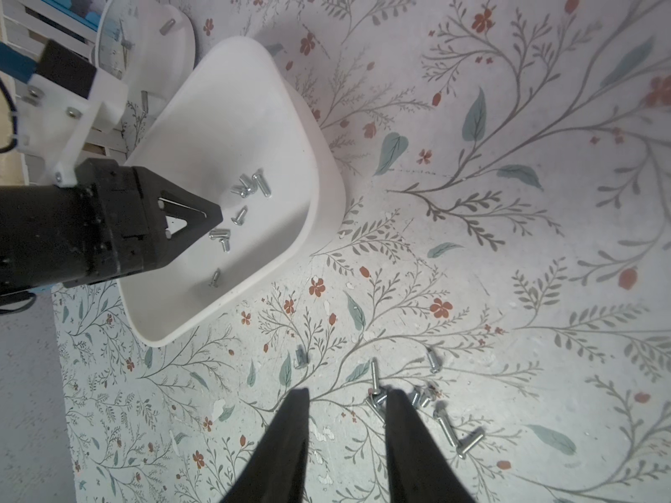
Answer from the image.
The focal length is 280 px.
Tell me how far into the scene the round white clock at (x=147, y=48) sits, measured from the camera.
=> 28.2 centimeters
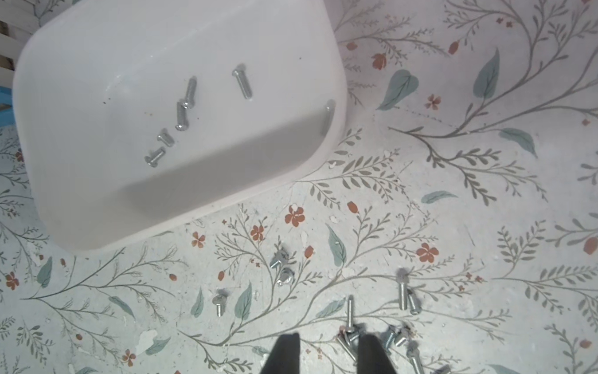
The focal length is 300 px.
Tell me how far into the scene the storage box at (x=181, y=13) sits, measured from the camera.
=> 24.9 centimeters
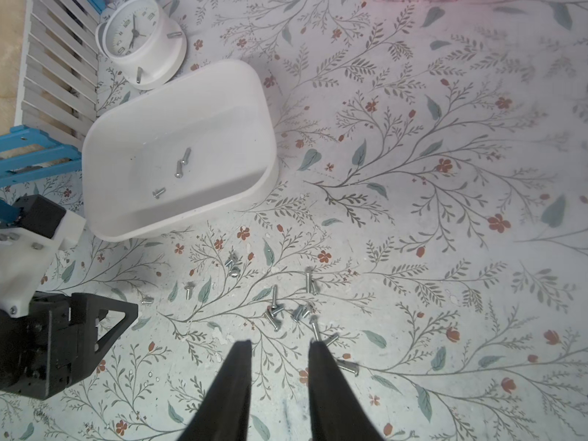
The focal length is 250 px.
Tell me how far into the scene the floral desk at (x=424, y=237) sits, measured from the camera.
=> 27.9 centimeters
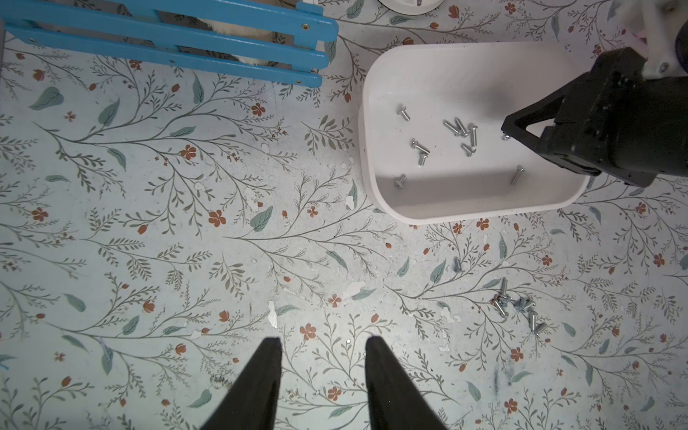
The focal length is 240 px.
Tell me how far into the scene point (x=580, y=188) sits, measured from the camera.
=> 25.8 centimeters
